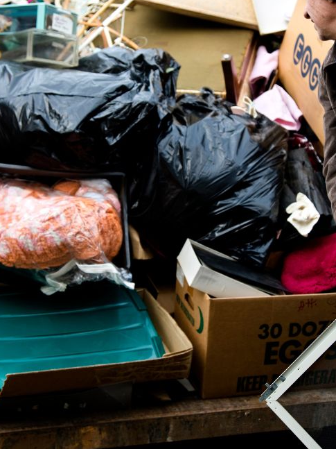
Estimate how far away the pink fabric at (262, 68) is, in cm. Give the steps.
Opposite edges: (266, 48), (252, 98)
True span ≈ 25.8 cm
Span in the image = √((266 − 252)² + (98 − 48)²) = 52 px
Focal length ≈ 660 px
Distance from the camera = focal length × true span / span in the image = 660 × 25.8 / 52 = 327.5 cm
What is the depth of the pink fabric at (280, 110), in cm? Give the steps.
Opposite edges: (263, 92), (298, 130)
True span ≈ 23.2 cm
Span in the image = √((298 − 263)² + (130 − 92)²) = 52 px
Distance from the camera = focal length × true span / span in the image = 660 × 23.2 / 52 = 294.5 cm
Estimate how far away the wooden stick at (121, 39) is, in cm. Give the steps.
Opposite edges: (108, 30), (140, 48)
True span ≈ 19.5 cm
Span in the image = √((140 − 108)² + (48 − 30)²) = 37 px
Distance from the camera = focal length × true span / span in the image = 660 × 19.5 / 37 = 347.8 cm
